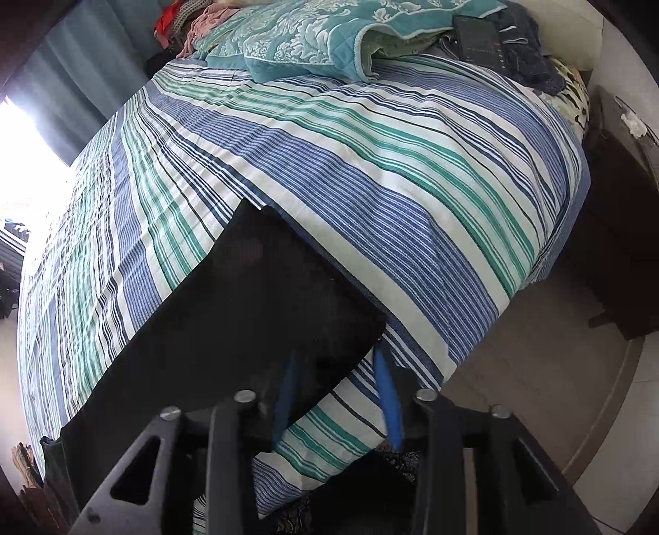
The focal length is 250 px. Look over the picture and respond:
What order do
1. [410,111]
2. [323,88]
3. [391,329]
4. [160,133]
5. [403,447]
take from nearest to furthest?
[403,447] < [391,329] < [410,111] < [323,88] < [160,133]

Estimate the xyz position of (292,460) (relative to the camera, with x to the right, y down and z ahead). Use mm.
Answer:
(-27, 119, 138)

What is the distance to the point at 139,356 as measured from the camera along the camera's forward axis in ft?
0.500

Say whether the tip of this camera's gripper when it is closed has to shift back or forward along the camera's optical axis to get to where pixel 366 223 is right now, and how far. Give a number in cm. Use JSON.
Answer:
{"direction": "forward", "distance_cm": 3.9}

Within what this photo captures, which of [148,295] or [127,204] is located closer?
[148,295]

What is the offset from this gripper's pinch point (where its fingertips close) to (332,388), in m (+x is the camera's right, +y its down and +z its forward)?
(-0.001, 0.025, 0.011)

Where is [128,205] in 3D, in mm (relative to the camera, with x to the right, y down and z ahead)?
(-332, -127, 298)

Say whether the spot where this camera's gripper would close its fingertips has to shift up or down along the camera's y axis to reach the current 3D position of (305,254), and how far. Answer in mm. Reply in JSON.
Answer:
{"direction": "up", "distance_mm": 53}

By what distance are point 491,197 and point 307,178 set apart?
14.5cm

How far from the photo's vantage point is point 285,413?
80 millimetres

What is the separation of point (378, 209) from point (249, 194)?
0.378 ft

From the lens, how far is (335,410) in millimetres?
139

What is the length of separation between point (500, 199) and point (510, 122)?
3.83 inches

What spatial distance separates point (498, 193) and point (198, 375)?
0.795ft

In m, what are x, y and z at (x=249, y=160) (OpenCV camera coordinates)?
(-0.085, -0.125, 0.227)

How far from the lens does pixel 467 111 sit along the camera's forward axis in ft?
0.558

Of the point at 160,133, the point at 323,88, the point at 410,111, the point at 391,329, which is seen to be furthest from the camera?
the point at 160,133

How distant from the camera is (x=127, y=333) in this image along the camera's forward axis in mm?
195

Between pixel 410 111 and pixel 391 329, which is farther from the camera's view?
pixel 410 111

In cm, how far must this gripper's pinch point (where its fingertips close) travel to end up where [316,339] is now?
1.5

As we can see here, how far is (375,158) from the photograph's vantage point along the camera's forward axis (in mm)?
187

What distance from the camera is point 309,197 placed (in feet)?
0.617

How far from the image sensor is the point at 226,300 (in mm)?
151

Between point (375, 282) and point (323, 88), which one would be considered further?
point (323, 88)

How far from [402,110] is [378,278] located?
0.178m

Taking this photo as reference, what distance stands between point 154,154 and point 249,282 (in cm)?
41.1

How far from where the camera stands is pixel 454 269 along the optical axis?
0.472ft
